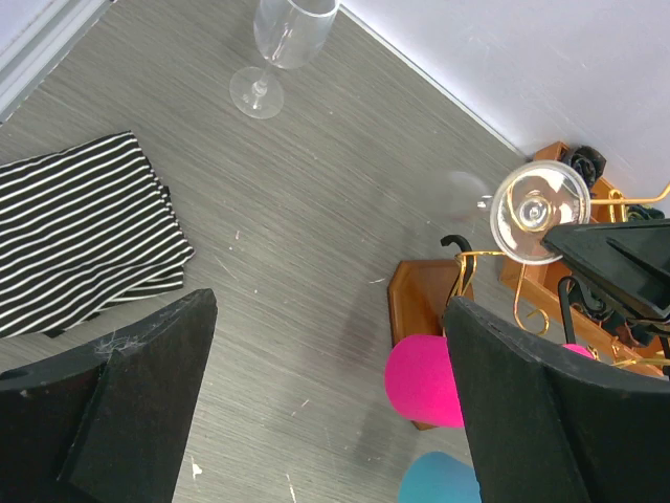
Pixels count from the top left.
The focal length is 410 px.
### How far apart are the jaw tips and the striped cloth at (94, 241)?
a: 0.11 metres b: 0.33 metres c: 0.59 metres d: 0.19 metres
b

